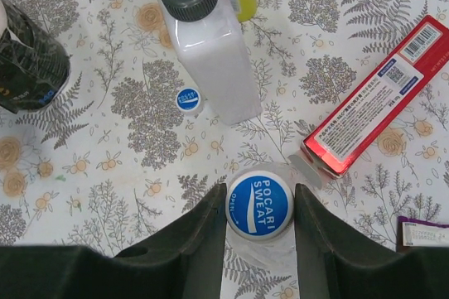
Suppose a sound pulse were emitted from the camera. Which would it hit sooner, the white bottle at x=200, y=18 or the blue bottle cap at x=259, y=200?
The blue bottle cap.
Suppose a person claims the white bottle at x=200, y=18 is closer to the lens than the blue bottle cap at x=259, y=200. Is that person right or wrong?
Wrong.
